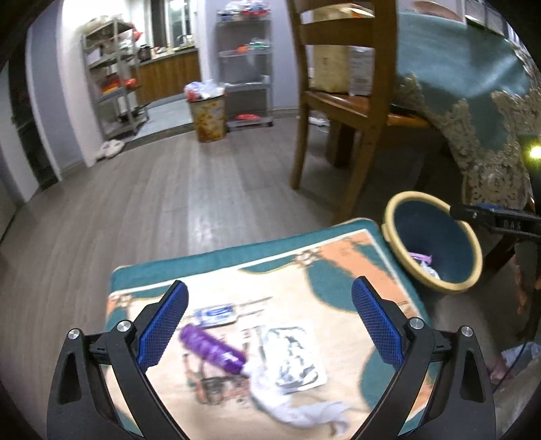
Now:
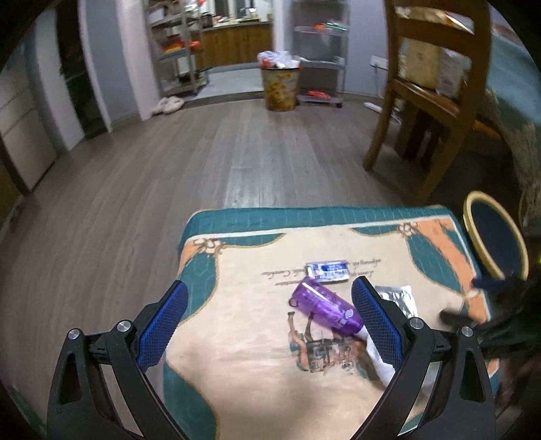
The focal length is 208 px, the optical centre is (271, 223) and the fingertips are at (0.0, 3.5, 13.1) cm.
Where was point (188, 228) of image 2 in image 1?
[110, 284]
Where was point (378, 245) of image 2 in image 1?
[270, 281]
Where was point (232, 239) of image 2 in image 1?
[139, 292]
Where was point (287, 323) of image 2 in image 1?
[182, 363]
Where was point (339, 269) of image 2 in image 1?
[224, 313]
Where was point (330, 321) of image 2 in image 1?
[213, 362]
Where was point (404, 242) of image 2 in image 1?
[301, 272]
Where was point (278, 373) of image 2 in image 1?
[181, 405]
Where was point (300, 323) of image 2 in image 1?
[193, 363]
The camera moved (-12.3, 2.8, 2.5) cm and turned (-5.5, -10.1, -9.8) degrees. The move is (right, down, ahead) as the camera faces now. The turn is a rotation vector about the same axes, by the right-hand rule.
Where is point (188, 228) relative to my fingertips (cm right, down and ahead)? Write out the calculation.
Same point in image 1: (110, 284)
Lens distortion: too large to triangulate
Depth by eye ≈ 32.2 cm
Right of the camera ≈ -13.7 cm
Down from the camera ≈ 0.8 cm
From the fingertips = (right, down, depth) - fingertips = (-13.7, 0.8, 32.2) - (0.0, 3.5, 13.1) = (-13.7, -2.7, 19.1) cm
Between the fingers? no
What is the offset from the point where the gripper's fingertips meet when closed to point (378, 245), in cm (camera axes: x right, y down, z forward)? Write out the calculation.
Same point in image 1: (270, 281)
Lens distortion: too large to triangulate
Depth by eye ≈ 28.3 cm
Right of the camera ≈ 16.2 cm
Down from the camera ≈ 3.3 cm
From the fingertips = (right, down, depth) - fingertips = (16.2, 3.3, 28.3) - (0.0, 3.5, 13.1) = (16.2, -0.2, 15.2) cm
Between the fingers? no
